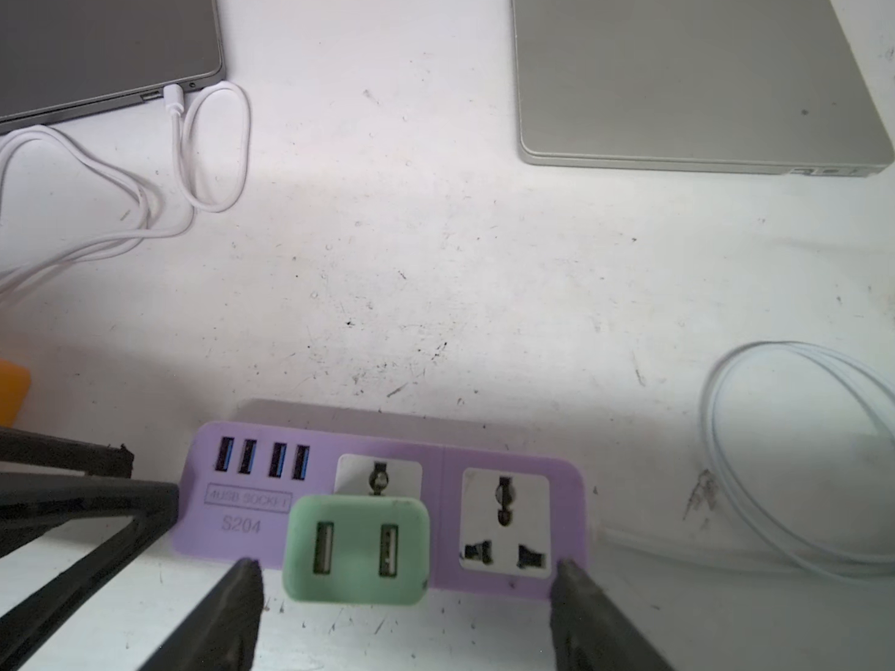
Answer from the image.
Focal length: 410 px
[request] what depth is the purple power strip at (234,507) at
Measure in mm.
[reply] Roughly 157 mm from the viewpoint.
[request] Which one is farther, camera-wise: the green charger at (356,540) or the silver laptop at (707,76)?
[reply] Farther: the silver laptop
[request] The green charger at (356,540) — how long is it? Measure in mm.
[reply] Probably 41 mm.
